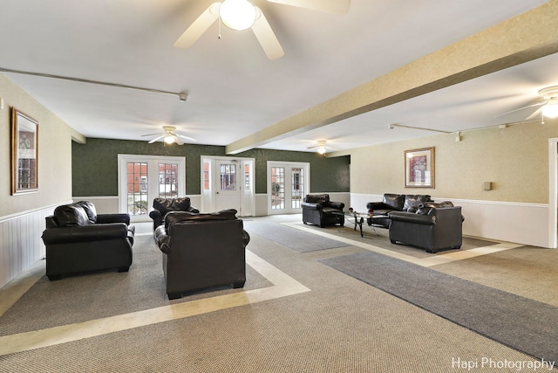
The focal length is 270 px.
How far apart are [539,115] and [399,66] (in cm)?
390

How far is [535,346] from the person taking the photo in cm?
197

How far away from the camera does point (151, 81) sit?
10.8ft

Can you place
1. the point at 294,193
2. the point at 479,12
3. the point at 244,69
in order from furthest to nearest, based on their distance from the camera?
the point at 294,193 > the point at 244,69 > the point at 479,12

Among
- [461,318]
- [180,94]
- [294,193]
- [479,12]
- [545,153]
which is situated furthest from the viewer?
[294,193]

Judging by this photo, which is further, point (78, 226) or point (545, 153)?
point (545, 153)

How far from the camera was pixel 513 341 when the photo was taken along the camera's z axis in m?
2.02

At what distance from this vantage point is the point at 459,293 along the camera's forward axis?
2.92 meters

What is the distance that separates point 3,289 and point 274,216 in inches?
287

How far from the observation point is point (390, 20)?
207cm

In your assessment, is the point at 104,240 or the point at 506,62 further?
the point at 104,240

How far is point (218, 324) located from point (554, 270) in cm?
458

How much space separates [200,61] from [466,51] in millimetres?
2504

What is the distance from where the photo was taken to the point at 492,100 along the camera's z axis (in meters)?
3.95

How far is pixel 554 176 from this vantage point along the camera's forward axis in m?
4.93

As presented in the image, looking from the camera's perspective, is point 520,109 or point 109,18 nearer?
point 109,18

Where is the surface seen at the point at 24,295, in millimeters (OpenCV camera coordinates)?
(-2726, 1169, 2846)

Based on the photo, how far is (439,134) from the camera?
6.74 m

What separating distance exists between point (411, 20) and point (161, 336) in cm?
316

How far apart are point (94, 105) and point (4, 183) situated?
1720 millimetres

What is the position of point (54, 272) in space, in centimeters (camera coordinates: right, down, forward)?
(-276, 105, 326)

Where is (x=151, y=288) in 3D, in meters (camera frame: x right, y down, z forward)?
(-1.47, 1.17, 3.05)

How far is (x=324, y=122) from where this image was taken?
4.29m
